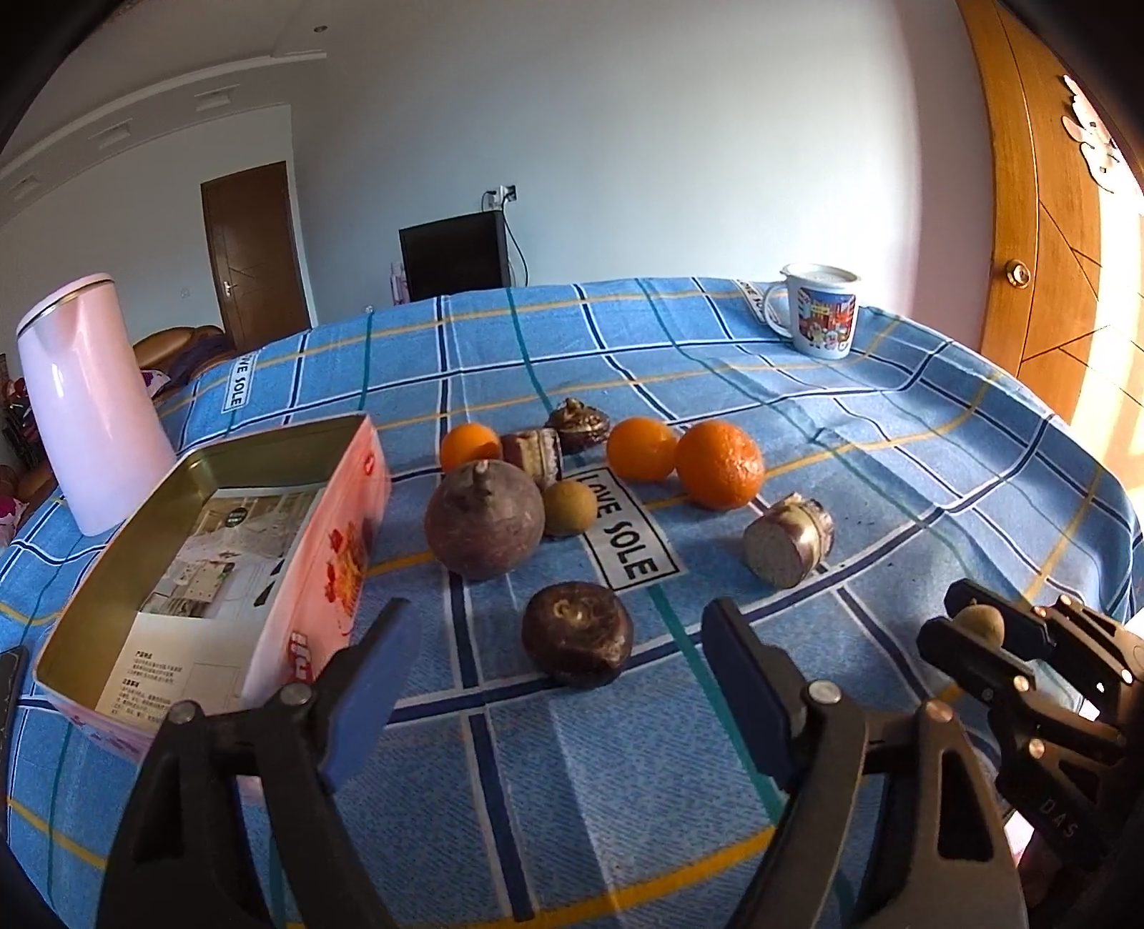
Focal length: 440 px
Prompt: Going by the image alone, is the open pink tin box near (215, 565) on the right or the left of the purple mangosteen?
Response: left

Prompt: The cut cake roll is fixed in place; which horizontal direction should the purple mangosteen be shifted to reach it?
Response: right

Prompt: The printed mug is the target. Which way does the open pink tin box near (215, 565) have to move in the image to reach it, right or left?
Response: right

